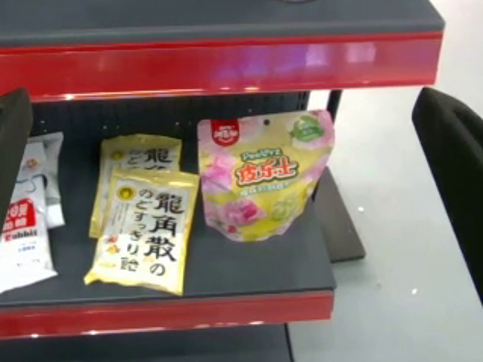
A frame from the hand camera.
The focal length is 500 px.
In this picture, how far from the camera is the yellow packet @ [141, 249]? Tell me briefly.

70.6 cm, roughly.

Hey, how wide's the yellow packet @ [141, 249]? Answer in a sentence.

My estimate is 12.3 cm.

